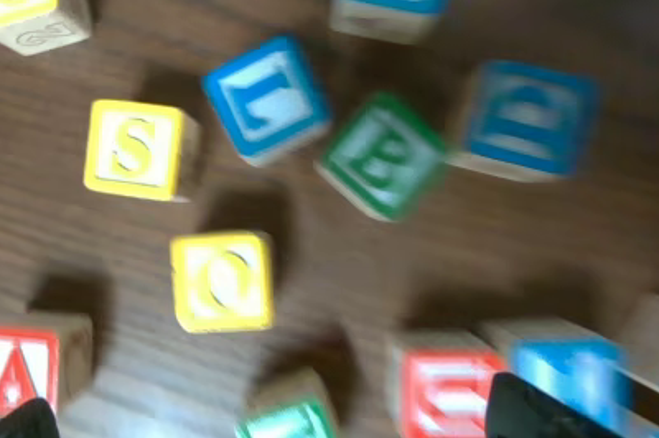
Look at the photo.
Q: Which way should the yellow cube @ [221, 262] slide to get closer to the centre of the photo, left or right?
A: right
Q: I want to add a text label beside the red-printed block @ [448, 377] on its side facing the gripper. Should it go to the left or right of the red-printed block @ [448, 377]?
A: left
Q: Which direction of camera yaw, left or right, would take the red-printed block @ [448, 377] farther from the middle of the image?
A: left
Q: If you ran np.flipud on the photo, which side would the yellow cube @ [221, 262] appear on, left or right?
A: left
